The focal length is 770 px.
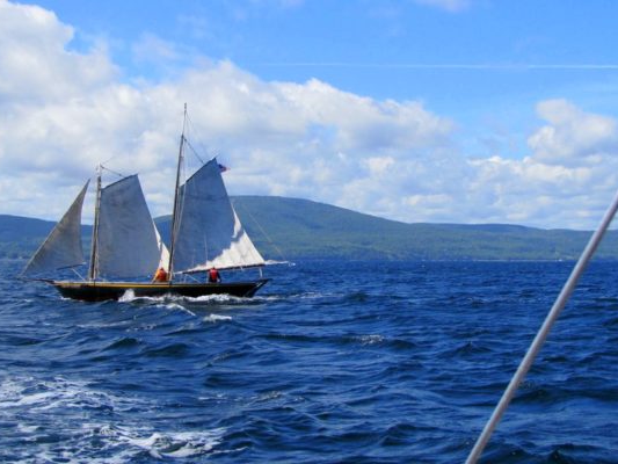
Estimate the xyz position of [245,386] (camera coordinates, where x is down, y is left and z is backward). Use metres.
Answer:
(5.46, 2.25, -27.08)

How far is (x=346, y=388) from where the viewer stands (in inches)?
1049

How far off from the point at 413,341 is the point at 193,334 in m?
12.3

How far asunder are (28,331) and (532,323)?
104 feet

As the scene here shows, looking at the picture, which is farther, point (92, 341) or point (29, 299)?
point (29, 299)

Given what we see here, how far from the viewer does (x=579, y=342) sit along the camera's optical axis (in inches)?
1511

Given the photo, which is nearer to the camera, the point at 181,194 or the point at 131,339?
the point at 131,339

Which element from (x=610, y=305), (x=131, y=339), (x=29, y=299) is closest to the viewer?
(x=131, y=339)

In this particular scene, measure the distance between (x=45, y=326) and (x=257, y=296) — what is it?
28086 millimetres

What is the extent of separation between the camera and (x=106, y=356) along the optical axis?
115 ft

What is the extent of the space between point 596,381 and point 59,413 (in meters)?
18.1

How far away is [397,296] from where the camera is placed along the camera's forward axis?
79.1 metres

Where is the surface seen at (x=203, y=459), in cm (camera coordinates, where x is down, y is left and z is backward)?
(538, 249, -1811)

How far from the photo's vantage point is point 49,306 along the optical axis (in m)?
65.9

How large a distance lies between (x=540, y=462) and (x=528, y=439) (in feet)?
6.11

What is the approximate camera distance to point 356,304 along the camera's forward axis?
66253 mm

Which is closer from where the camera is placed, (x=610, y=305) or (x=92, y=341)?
(x=92, y=341)

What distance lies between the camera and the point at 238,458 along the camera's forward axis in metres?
18.2

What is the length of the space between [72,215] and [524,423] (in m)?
53.3

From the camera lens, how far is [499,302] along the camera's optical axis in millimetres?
70131

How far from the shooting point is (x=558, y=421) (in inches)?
842

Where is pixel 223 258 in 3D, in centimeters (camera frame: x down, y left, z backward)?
(223, 732, -6546)

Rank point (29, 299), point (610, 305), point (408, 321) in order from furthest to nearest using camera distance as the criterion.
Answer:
1. point (29, 299)
2. point (610, 305)
3. point (408, 321)
